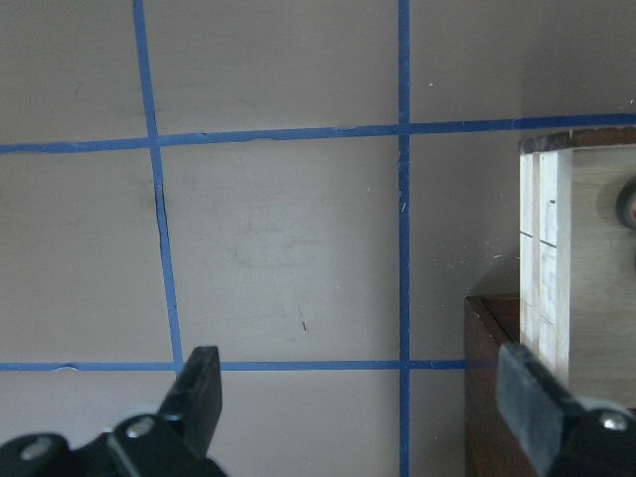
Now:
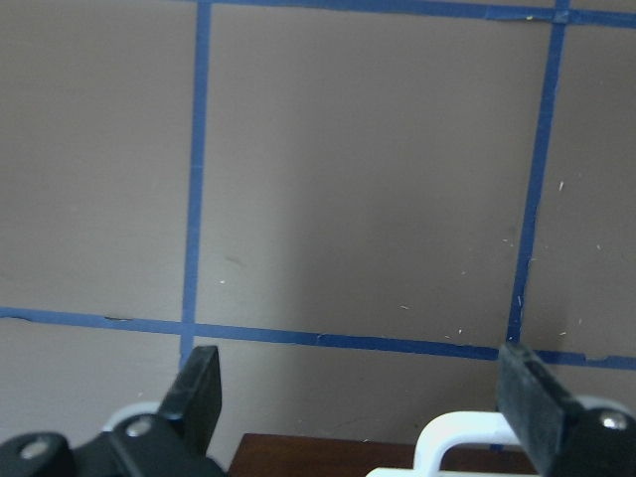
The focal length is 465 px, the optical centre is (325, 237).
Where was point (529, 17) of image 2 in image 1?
out of view
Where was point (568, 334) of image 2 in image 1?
out of view
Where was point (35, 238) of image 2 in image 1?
[273, 68]
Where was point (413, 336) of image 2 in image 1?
[591, 112]
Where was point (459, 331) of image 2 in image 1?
[629, 103]
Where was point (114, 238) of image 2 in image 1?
[339, 60]
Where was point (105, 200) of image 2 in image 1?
[329, 27]
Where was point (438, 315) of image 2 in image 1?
[611, 91]
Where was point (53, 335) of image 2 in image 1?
[292, 149]
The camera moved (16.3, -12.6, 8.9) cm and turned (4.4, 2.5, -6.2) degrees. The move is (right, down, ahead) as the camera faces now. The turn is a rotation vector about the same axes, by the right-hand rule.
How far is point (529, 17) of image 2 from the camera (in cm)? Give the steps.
Same point in image 1: out of view, so can't triangulate
Depth: about 31.0 cm
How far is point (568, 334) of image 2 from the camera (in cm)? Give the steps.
Same point in image 1: out of view, so can't triangulate
Depth: about 33.6 cm
